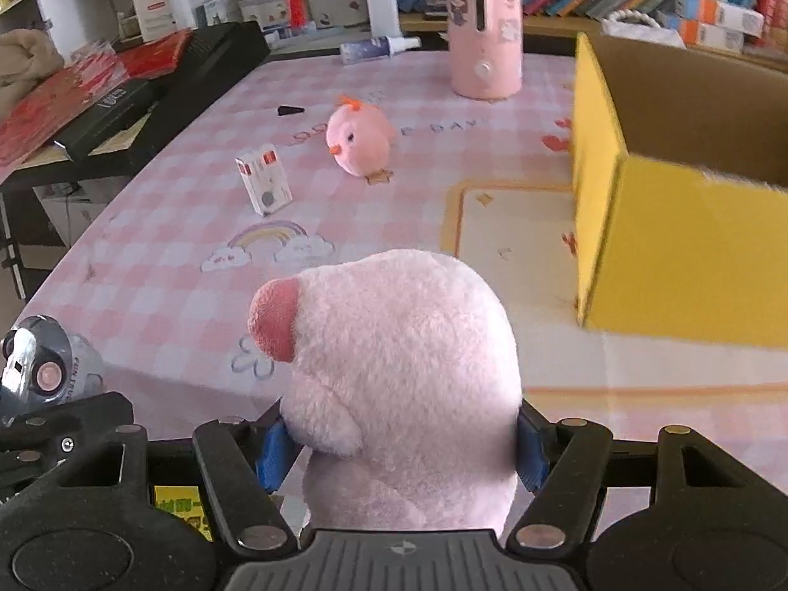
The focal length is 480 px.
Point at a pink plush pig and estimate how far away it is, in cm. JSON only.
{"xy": [405, 394], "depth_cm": 10.0}
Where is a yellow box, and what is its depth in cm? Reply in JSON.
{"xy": [697, 234], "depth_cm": 19.7}
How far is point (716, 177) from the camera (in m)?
0.173
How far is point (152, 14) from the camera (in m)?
0.751
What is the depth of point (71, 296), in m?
0.339
